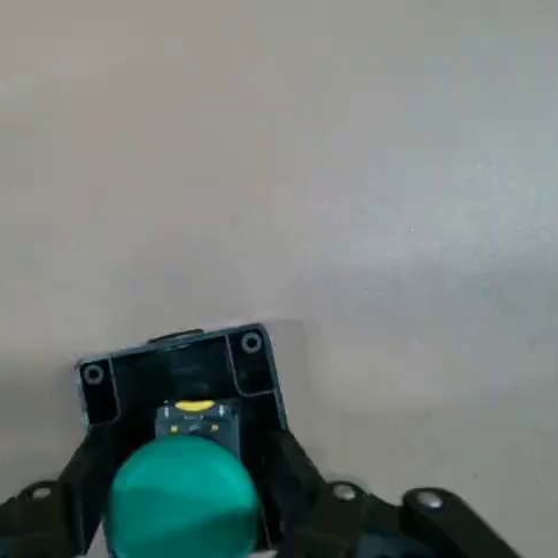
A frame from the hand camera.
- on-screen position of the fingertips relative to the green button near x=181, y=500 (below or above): above
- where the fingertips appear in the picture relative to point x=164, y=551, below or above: above
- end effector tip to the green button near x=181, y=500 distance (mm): 35
